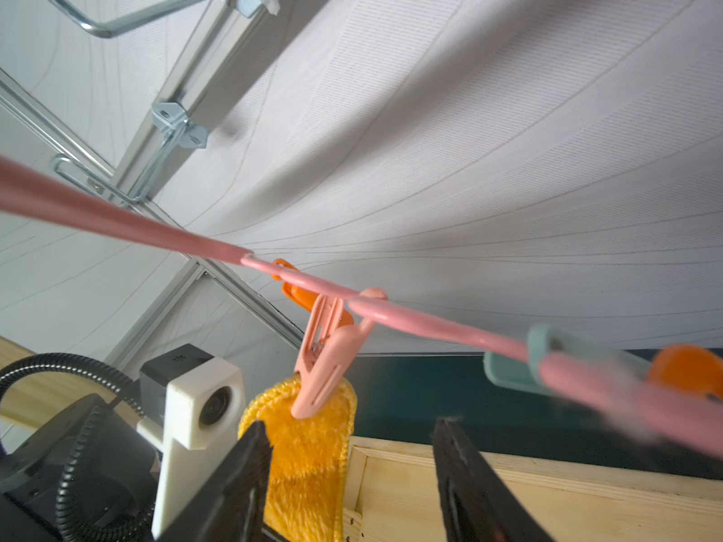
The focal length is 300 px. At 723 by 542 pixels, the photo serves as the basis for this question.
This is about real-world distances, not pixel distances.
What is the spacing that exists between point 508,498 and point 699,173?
13.48 inches

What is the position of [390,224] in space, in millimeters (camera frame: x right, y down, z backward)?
(39, -60, -419)

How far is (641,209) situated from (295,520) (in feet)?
1.239

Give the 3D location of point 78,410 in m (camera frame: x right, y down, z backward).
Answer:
(-0.173, 0.079, -0.178)

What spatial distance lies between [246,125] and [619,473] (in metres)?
0.564

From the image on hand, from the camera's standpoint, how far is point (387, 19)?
253 mm

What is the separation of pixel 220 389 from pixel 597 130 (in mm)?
339

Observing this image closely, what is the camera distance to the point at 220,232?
581 millimetres

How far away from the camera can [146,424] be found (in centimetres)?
17.5

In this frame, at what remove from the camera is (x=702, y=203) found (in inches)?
11.17

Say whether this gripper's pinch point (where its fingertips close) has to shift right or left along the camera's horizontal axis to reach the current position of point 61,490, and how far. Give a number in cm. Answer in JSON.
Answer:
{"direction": "left", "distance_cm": 16.5}

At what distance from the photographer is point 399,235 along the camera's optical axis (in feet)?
1.412

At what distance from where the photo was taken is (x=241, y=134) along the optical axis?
0.392 m

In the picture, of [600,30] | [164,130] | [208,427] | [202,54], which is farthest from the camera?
[164,130]

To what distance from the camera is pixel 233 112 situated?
1.214 ft

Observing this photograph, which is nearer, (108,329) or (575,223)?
(575,223)

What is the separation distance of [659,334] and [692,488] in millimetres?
170

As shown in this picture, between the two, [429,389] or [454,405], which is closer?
[454,405]

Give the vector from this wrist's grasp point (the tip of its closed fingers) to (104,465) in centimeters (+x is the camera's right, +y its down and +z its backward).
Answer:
(-14.7, 5.7, -7.6)

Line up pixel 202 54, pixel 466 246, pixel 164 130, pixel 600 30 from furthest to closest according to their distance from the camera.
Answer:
pixel 466 246, pixel 164 130, pixel 202 54, pixel 600 30

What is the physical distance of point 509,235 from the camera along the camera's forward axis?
0.375 meters

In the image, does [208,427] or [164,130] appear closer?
[208,427]

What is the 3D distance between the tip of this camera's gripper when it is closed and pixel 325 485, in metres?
0.085

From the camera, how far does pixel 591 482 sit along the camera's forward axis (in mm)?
377

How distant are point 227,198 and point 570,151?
46.7cm

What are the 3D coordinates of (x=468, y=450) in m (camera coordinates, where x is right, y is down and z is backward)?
(0.028, 0.043, -0.081)

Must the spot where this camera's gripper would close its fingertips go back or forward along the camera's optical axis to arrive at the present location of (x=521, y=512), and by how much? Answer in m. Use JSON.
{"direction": "back", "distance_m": 0.031}
